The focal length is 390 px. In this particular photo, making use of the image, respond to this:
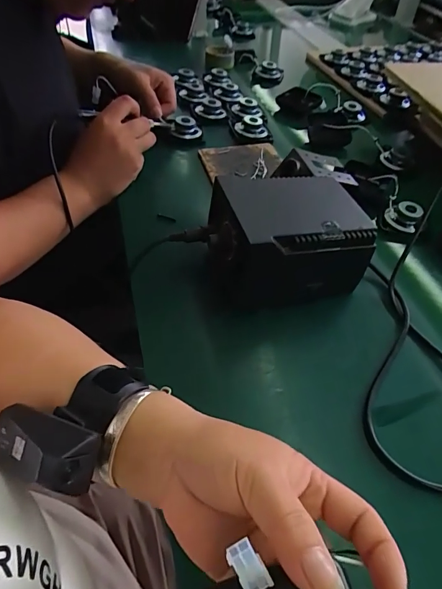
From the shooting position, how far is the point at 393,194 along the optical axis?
1.686 ft

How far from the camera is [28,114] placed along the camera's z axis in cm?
45.2

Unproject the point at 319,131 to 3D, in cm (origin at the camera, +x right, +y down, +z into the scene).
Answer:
(16.6, -27.6, 66.2)

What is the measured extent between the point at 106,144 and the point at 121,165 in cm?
3.2

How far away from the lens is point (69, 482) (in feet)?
0.655

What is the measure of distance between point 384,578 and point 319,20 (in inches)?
55.62

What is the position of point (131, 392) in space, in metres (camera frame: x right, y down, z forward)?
(-0.056, 0.062, 0.245)

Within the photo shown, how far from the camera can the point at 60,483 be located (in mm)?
198

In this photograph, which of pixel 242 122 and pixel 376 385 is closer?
pixel 376 385

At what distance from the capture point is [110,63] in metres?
0.646

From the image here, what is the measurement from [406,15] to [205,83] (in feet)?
2.526

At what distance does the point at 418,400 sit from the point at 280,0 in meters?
1.443

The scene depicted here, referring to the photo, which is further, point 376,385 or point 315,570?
point 376,385

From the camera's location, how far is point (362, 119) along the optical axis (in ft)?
2.353

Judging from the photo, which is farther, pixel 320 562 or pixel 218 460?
pixel 218 460

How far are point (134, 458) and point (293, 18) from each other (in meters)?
1.411

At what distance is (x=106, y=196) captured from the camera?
1.842 ft

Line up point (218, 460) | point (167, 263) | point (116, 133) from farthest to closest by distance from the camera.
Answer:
point (116, 133) → point (167, 263) → point (218, 460)

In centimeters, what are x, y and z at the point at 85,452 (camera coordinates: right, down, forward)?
(-7.1, 8.4, 20.7)

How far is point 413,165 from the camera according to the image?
60.8 cm

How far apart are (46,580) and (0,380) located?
0.389 feet

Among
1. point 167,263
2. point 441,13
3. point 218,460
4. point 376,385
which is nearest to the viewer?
point 218,460

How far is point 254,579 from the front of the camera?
0.162 meters
